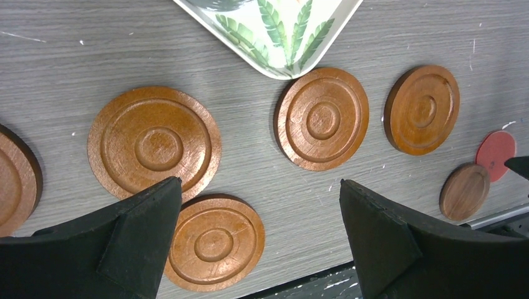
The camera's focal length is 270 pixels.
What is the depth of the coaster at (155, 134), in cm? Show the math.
Actual size ≈ 10.7 cm
Edge pixels: (88, 140), (220, 146)
Apparent size = √((220 − 88)² + (146 − 140)²) = 132 px
Depth = focal length × actual size ÷ apparent size = 270 × 10.7 ÷ 132 = 21.9 cm
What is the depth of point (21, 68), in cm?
19.8
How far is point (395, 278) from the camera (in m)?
0.086
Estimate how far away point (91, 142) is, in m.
0.216
